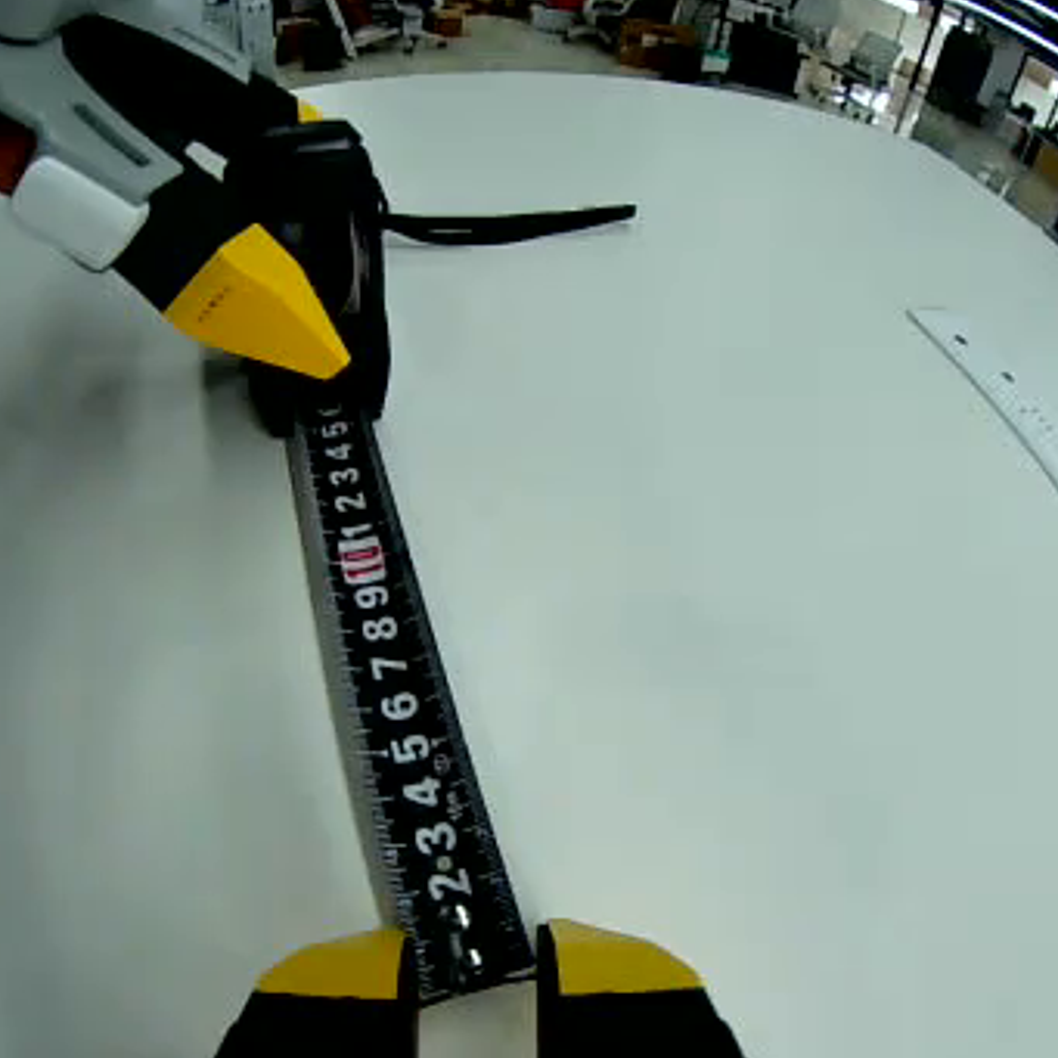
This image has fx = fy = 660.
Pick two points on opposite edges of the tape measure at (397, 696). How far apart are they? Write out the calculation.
True size ≈ 2.4 cm
Edge pixels: (338, 715), (445, 682)
Apparent size = √((445 − 338)² + (715 − 682)²) = 112 px
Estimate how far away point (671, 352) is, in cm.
22.5
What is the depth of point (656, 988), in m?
0.080
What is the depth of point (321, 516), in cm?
16.5
